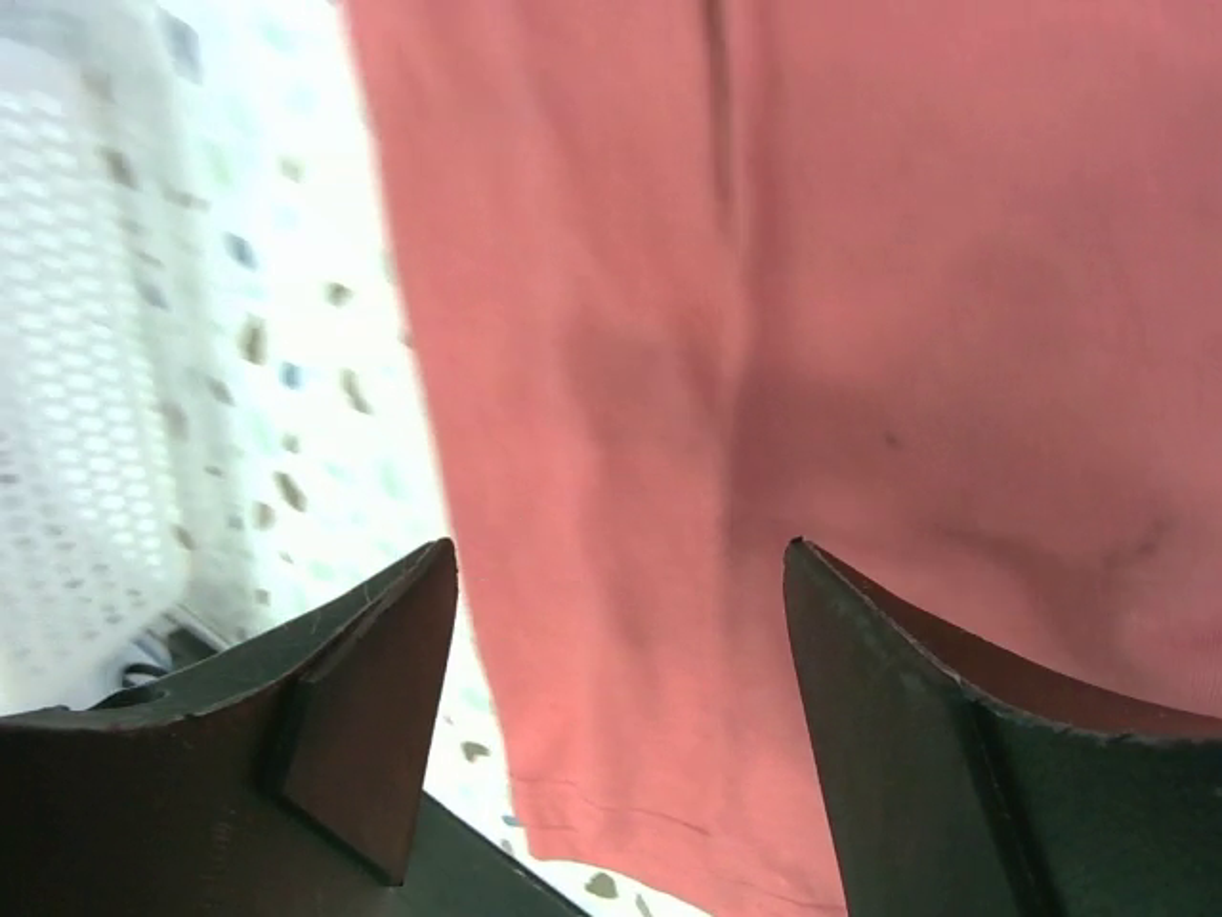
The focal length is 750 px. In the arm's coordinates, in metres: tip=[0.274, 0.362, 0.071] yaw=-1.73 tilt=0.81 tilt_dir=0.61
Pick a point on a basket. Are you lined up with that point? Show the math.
Basket: pixel (86, 363)
Spot straight below the gripper: (752, 481)
Error right in the picture ≈ -0.324 m
Error up in the picture ≈ 0.000 m
Picture right, in the arm's axes = (cos(yaw), sin(yaw)) = (cos(-1.73), sin(-1.73)) = (-0.159, -0.987)
Picture up, in the arm's axes = (-sin(yaw), cos(yaw)) = (0.987, -0.159)
Move = error right · picture right + error up · picture up = -0.324 · (-0.159, -0.987) + 0.000 · (0.987, -0.159) = (0.052, 0.320) m
Target = tip + move = (0.274, 0.362) + (0.052, 0.320) = (0.326, 0.682) m
Distance to move = √(0.052² + 0.320²) = 0.324 m
Lined up (within 0.02 m)? 0.324 ≥ 0.02, so no
